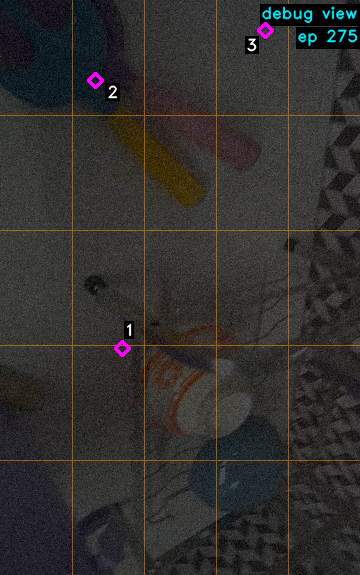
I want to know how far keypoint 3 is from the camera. about 12.7 inches
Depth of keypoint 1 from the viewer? about 15.1 inches
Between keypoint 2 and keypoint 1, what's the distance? about 9.6 inches
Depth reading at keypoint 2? about 9.5 inches
